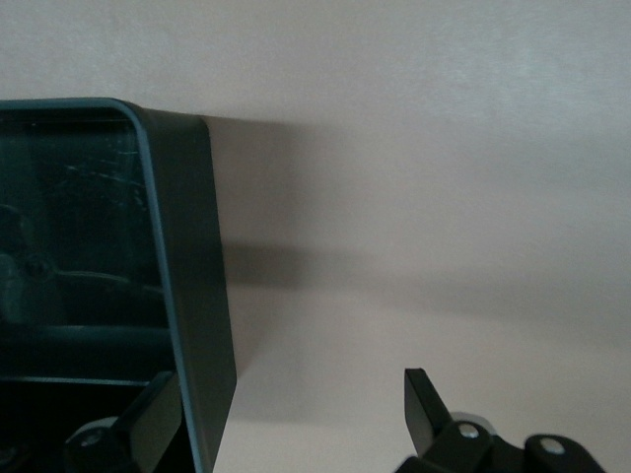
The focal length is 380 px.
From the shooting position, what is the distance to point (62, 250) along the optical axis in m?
0.269

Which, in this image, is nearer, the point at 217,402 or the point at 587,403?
the point at 217,402

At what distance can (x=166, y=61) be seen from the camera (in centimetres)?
23.7

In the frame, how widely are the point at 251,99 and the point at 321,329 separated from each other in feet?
0.566

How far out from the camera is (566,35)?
0.707 feet

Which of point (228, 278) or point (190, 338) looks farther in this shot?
point (228, 278)

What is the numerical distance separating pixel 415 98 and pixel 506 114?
0.185 ft

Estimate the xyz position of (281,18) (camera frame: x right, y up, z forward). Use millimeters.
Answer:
(-22, 130, 225)

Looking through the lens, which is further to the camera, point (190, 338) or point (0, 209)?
point (0, 209)

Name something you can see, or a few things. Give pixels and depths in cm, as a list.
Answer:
- box wall [192, 277]: 19.2 cm

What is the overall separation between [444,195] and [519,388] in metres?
0.171

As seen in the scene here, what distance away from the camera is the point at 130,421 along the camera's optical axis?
0.114 meters

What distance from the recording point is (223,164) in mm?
253

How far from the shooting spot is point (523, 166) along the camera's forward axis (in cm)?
24.1

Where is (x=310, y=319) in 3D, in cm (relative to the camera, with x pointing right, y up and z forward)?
(-0.6, -6.2, 29.1)

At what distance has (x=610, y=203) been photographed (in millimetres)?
244

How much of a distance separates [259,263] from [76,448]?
7.18 inches

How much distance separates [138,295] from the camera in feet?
0.904
